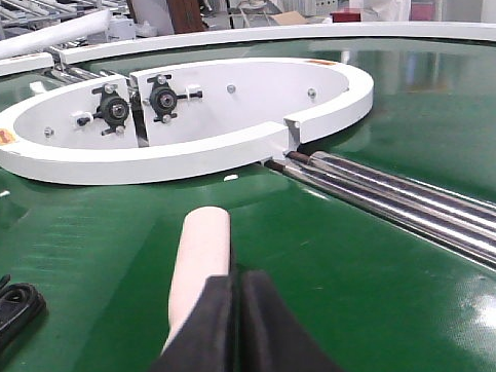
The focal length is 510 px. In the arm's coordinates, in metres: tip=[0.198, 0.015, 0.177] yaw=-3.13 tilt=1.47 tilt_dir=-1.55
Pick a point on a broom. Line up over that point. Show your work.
Broom: at (200, 252)
Spot straight below the gripper: below the picture
Offset right in the picture ≈ -0.031 m
Offset up in the picture ≈ 0.209 m
Picture right, in the arm's axes = (cos(yaw), sin(yaw)) = (cos(-3.13), sin(-3.13)) = (-1.000, -0.012)
Picture up, in the arm's axes = (-sin(yaw), cos(yaw)) = (0.012, -1.000)
Move = offset right * picture right + offset up * picture up = -0.031 * (-1.000, -0.012) + 0.209 * (0.012, -1.000) = (0.034, -0.209) m
New position = tip + move = (0.198, 0.015) + (0.034, -0.209) = (0.232, -0.194) m
Distance to move = sqrt(0.034^2 + (-0.209)^2) = 0.212 m
Already lined up (within 0.02 m)? 0.212 >= 0.02, so no
